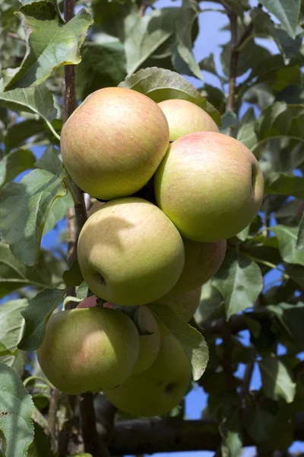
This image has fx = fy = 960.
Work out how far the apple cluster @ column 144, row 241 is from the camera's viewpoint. about 61.0 centimeters
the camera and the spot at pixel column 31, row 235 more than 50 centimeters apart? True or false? true
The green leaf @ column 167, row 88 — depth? about 70.8 centimeters
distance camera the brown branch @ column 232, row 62 about 95.7 centimeters
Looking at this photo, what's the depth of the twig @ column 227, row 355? about 94.6 centimeters
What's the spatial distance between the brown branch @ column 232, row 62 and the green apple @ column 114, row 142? about 36.5 centimeters
